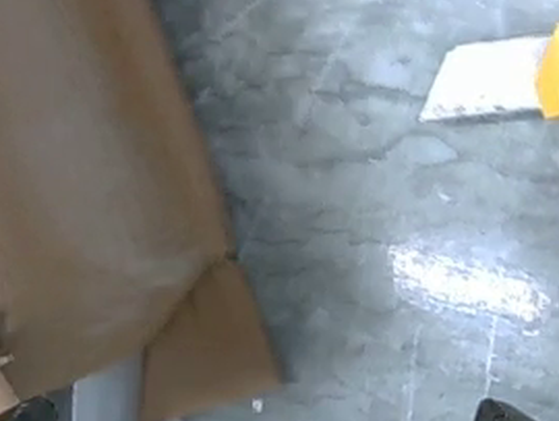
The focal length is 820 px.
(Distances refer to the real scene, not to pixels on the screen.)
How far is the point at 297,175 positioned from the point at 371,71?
40 millimetres

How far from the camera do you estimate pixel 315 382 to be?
0.851ft

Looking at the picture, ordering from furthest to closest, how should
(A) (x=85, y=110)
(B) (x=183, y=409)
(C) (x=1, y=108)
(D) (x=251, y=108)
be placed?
1. (B) (x=183, y=409)
2. (D) (x=251, y=108)
3. (A) (x=85, y=110)
4. (C) (x=1, y=108)

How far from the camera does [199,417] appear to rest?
0.956 feet

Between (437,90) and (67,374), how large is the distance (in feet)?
0.413

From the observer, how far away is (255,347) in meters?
0.266

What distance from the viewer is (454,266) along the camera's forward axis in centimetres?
22.8

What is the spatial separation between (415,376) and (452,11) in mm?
103

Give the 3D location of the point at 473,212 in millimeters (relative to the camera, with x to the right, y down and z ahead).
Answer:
(53, 1, 223)

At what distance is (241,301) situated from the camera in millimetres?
267

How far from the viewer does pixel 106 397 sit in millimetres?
272

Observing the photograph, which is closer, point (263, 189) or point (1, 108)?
point (1, 108)

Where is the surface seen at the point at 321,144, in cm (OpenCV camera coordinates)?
(1.3, -1.9, 24.9)

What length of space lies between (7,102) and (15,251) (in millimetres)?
39

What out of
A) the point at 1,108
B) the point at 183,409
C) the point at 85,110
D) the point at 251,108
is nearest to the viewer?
the point at 1,108

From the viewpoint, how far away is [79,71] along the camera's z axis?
0.758 feet

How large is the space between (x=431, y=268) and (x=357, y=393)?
49mm

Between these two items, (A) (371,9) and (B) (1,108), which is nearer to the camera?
(B) (1,108)

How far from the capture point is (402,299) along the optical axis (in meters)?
0.239

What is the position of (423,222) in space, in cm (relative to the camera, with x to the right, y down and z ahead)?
(4.1, 0.4, 23.2)

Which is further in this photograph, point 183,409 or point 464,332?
point 183,409

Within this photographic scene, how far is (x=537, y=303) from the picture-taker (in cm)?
21.5

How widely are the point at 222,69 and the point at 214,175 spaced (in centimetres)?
3.3
